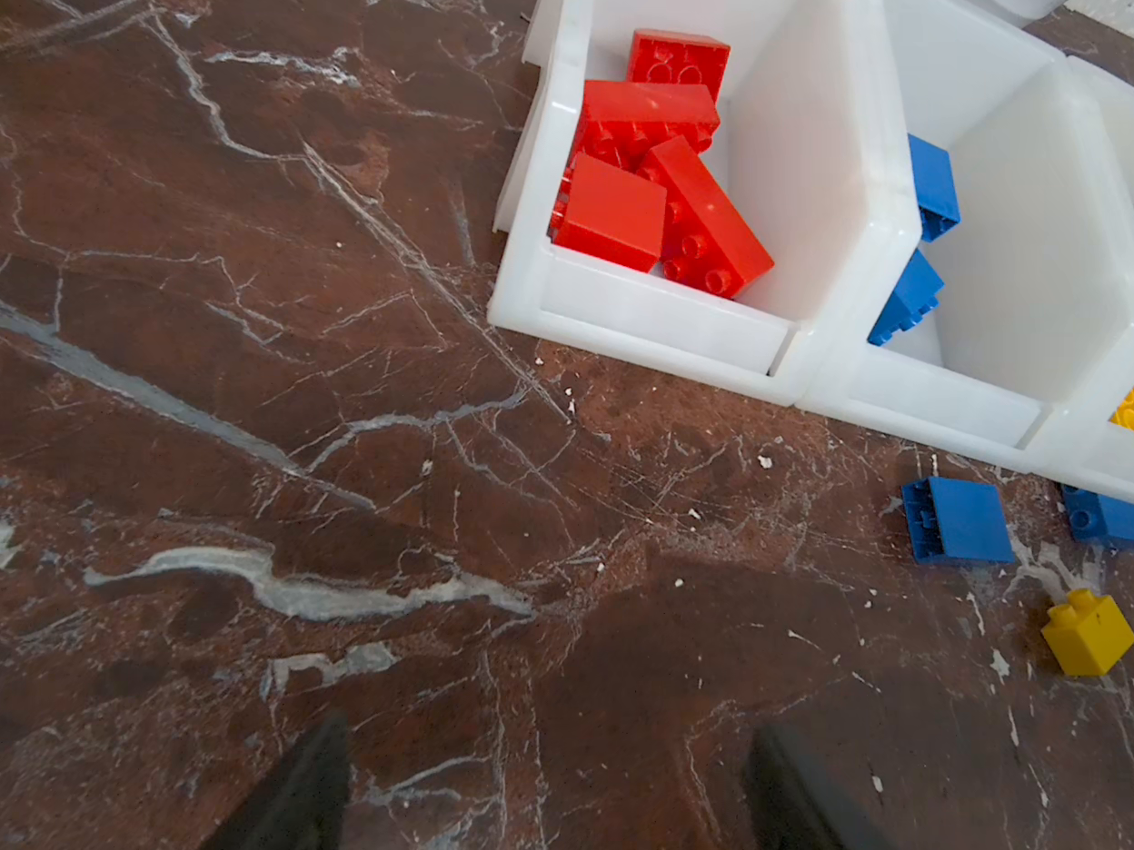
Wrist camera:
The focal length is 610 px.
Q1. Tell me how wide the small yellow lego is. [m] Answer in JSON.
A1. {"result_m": 0.035}

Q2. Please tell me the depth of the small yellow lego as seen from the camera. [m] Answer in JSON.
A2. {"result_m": 0.257}

